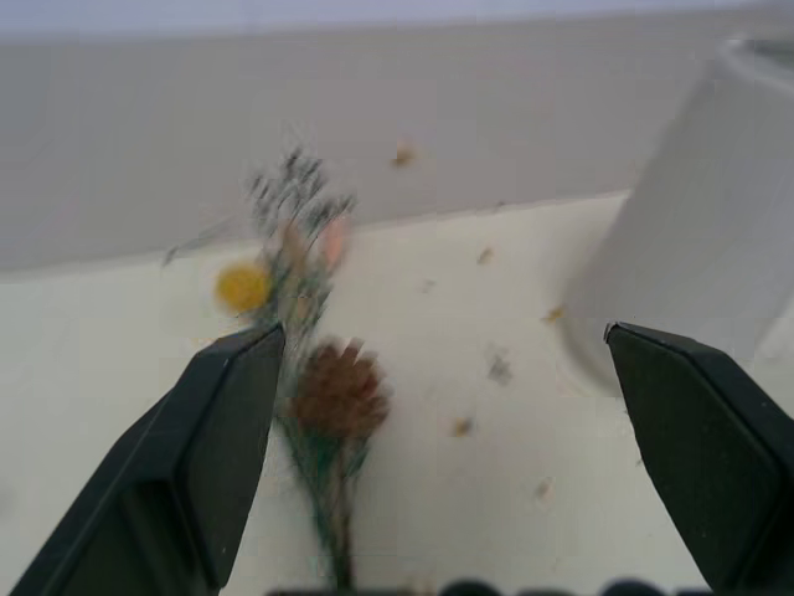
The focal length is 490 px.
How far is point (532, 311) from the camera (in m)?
0.268
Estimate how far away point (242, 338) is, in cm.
8.9
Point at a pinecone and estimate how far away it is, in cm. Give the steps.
Pixel: (340, 402)
Edges: (305, 373), (387, 407)
Apparent size = √((387 - 305)² + (407 - 373)²) = 89 px
Real size ≈ 4.0 cm
Depth = focal length · real size / apparent size = 490 · 4.0 / 89 = 22.0 cm
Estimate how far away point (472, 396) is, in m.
0.227
